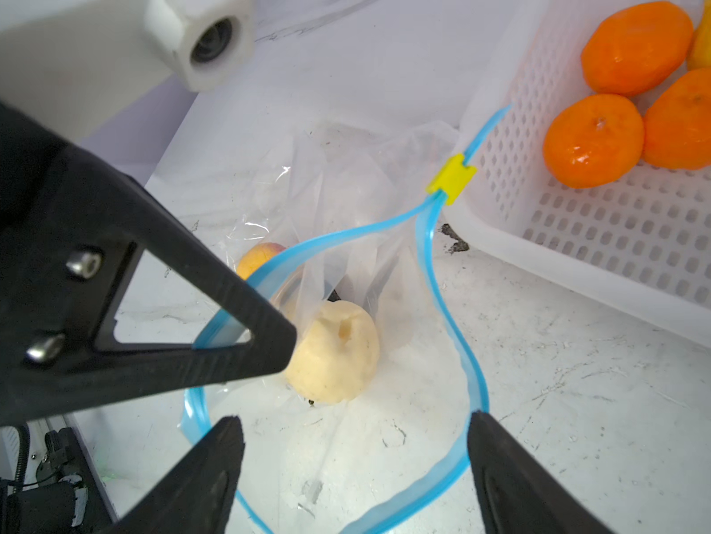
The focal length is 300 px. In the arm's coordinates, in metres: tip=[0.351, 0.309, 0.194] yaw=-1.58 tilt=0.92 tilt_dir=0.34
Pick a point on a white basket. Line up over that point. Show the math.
White basket: at (622, 258)
Going straight down, the gripper lands at: (439, 402)
Error right in the picture ~ 0.141 m
Error up in the picture ~ 0.089 m
Picture right, in the arm's axes = (cos(yaw), sin(yaw)) = (cos(-1.58), sin(-1.58)) = (-0.009, -1.000)
Picture up, in the arm's axes = (-sin(yaw), cos(yaw)) = (1.000, -0.009)
Move = error right * picture right + error up * picture up = 0.141 * (-0.009, -1.000) + 0.089 * (1.000, -0.009) = (0.088, -0.142) m
Target = tip + move = (0.351, 0.309) + (0.088, -0.142) = (0.439, 0.167) m
Length of the move = sqrt(0.088**2 + (-0.142)**2) = 0.167 m
Already lined up (within 0.02 m)? 0.167 >= 0.02, so no
